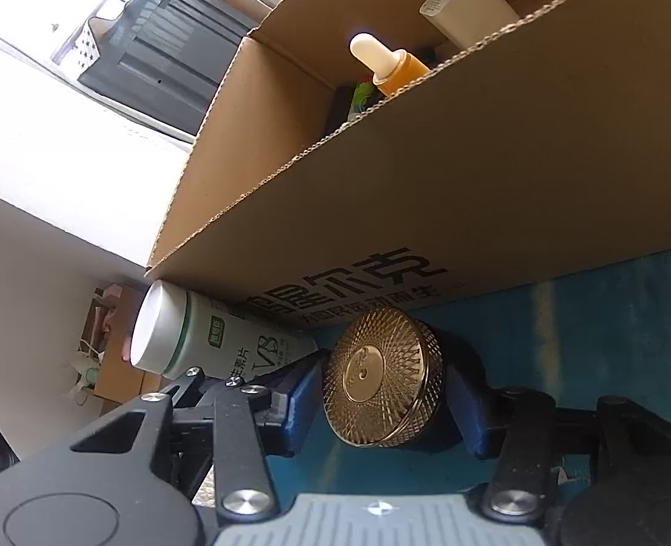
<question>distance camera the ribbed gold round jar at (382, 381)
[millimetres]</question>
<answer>136 mm.</answer>
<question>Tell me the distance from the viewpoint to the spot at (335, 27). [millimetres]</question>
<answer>304 mm.</answer>
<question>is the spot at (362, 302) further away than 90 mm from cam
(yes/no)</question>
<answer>Yes.</answer>
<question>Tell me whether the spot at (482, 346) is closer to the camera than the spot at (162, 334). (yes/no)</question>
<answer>Yes.</answer>
